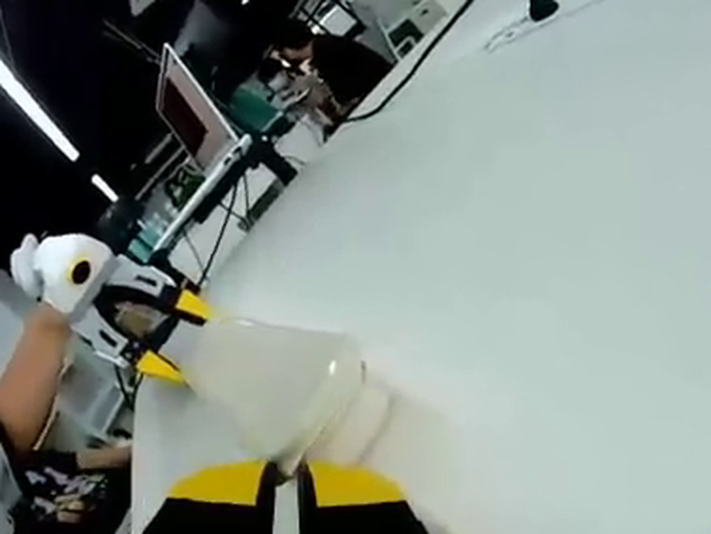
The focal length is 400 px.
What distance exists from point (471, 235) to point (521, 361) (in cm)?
8.4

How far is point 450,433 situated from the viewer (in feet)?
0.38

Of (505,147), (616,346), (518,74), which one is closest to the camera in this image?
(616,346)

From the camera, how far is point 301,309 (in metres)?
0.28

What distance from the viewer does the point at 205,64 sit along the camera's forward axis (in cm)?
177.4

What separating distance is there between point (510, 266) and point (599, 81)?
14.0 cm

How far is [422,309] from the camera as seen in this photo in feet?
0.58

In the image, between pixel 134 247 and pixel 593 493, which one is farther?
pixel 134 247

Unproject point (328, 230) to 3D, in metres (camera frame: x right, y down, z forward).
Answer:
(-0.024, -0.033, 0.358)

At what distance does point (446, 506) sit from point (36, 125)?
4.06 m

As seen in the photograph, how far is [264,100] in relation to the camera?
5.780ft

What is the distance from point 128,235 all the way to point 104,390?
1859 millimetres

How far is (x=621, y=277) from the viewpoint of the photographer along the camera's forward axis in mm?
107

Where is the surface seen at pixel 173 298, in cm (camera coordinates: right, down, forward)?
(-17.0, 2.9, 34.5)

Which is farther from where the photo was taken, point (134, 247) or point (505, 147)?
point (134, 247)

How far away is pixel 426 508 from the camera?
100 mm

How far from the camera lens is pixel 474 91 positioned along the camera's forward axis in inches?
13.03

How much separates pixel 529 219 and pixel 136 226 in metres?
4.45

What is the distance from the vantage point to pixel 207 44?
5.563 feet

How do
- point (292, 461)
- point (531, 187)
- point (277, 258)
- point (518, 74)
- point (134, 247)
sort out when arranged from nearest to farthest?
point (292, 461)
point (531, 187)
point (518, 74)
point (277, 258)
point (134, 247)

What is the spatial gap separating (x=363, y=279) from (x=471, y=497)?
159 millimetres

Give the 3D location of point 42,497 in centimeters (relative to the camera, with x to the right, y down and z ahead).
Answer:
(-63.3, 49.0, 53.1)
